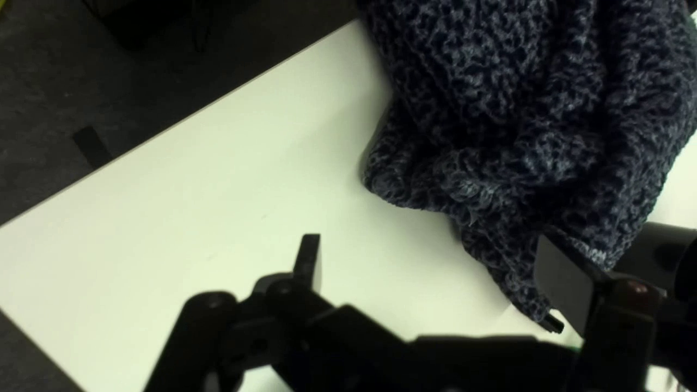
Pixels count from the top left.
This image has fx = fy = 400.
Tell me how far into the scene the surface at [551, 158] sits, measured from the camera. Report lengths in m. 0.273 meters.
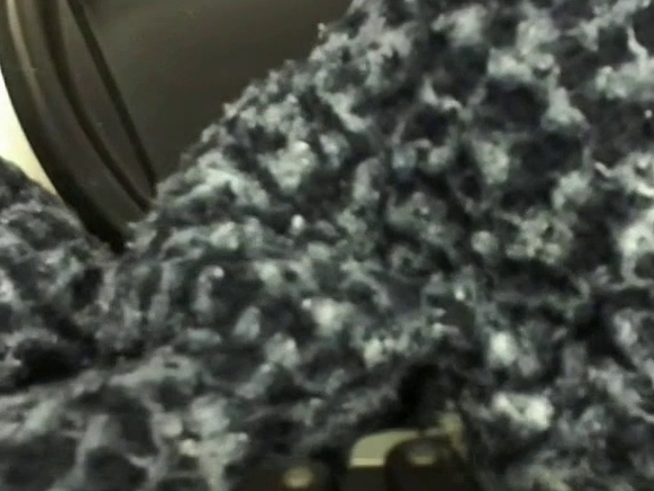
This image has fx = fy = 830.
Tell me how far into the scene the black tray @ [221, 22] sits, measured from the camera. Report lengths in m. 0.273 meters.
